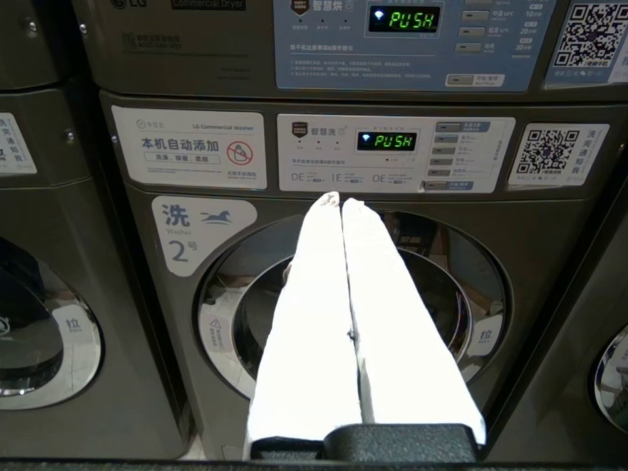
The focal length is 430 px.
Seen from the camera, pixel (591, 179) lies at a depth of 588 mm.
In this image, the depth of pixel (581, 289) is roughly 726 mm.
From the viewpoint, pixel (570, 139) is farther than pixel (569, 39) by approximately 75 mm.
